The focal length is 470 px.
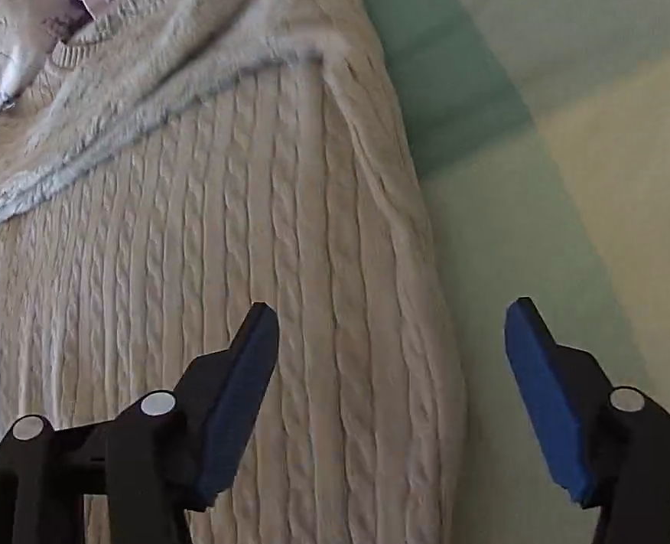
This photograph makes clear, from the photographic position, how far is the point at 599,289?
0.12 m

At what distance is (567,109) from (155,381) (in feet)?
0.65

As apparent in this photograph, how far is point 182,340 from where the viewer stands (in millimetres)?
195

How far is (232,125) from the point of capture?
8.62 inches

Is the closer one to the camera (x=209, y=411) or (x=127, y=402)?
(x=209, y=411)

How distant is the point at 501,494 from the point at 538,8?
7.01 inches

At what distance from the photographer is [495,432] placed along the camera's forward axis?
12.4cm

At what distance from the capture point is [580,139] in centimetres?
13.5

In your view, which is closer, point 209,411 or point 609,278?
point 209,411

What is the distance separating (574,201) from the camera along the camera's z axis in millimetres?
131

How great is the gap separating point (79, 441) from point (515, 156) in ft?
0.48

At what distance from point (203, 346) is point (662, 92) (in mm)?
197

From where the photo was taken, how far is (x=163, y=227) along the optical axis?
223 mm

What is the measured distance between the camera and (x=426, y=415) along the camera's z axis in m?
0.13

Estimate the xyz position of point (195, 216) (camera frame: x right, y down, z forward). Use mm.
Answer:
(-66, -24, 213)

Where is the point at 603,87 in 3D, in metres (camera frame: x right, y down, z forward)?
(0.092, -0.061, 0.134)

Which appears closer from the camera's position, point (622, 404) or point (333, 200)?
point (622, 404)
